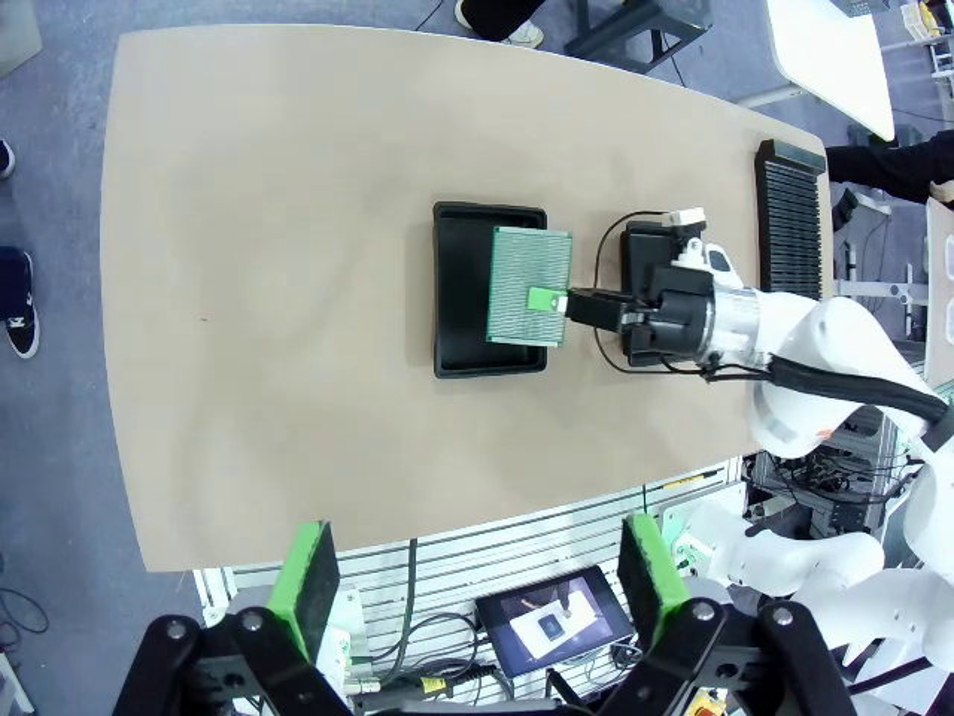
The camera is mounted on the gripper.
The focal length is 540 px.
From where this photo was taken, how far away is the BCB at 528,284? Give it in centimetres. Around 54.3 centimetres.
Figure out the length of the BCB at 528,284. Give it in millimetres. That's around 121 millimetres.
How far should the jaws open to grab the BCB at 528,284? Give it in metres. Close to 0.082 metres.
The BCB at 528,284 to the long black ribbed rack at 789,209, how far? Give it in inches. It's about 22.9 inches.
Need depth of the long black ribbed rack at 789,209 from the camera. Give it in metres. I'd estimate 0.796 metres.
